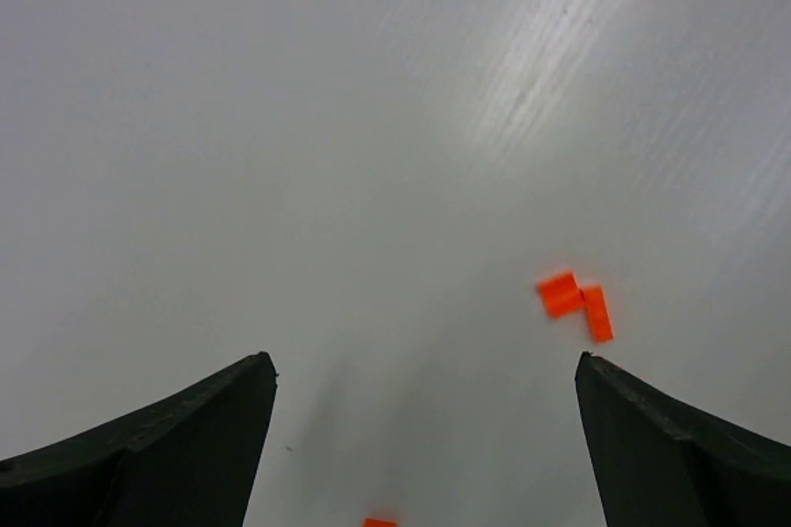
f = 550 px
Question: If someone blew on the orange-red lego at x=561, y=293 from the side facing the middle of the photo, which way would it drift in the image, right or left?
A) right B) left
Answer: A

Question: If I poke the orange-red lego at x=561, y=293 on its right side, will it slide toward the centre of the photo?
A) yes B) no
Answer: A

